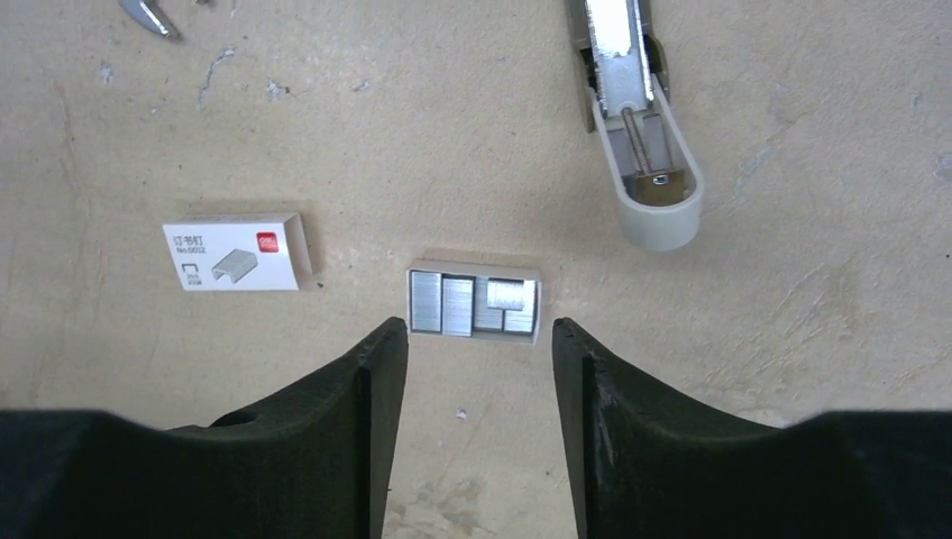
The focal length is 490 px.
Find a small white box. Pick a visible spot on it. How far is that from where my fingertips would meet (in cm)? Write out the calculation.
Where the fingertips would meet: at (479, 327), depth ≈ 15.0 cm
Small white box: at (236, 252), depth ≈ 20.0 cm
Forward = object depth - fingertip depth = 20.0 - 15.0 = 5.0 cm
Right of the fingertips ≈ -10.1 cm
Down from the fingertips ≈ -2.6 cm
Total distance = sqrt(forward^2 + right^2 + down^2) = sqrt(5.0^2 + (-10.1)^2 + (-2.6)^2) = 11.6 cm
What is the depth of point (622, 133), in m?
0.156
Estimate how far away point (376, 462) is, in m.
0.103
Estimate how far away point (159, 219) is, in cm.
21.7
